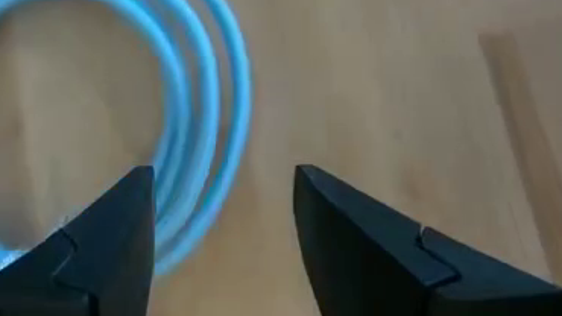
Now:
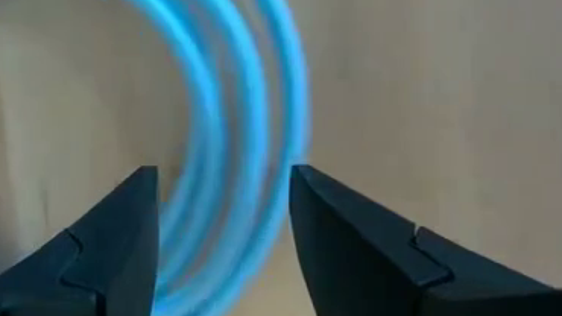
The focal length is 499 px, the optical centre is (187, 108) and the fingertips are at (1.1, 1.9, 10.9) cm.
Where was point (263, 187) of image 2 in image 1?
[217, 148]
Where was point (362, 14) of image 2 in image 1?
[285, 17]
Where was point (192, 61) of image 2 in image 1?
[164, 56]
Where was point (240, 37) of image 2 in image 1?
[202, 38]
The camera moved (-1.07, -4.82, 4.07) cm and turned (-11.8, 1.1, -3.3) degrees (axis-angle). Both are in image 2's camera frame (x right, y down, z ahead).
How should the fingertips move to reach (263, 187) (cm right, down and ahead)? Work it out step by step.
Match in image 1: (217, 148)
Lens distortion: small
Corrected for the turn = (217, 148) rotated by (11.8, -1.1, 3.3) degrees = (208, 46)
Parallax in y = 46 - 187 = -141 px
Pixels from centre = 46 - 108 = -62 px
Depth = (focal length * move down - pixels from centre * move ahead) / parallax = (499 * (-4.82) - (-62) * 4.07) / (-141) = (-2405.18 - (-252.34)) / (-141) = -2152.84 / (-141) = 15.3 cm
Right of the camera = (x - centre x) * depth / focal length = (263 - 187) * 15.3 / 499 = 2.3 cm
Down from the camera = (y - centre y) * depth / focal length = (187 - 108) * 15.3 / 499 = 2.4 cm
From the fingertips = (right, down, depth) - fingertips = (2.3, 2.4, 15.3) - (1.1, 1.9, 10.9) = (1.2, 0.5, 4.4) cm
Between the fingers? no
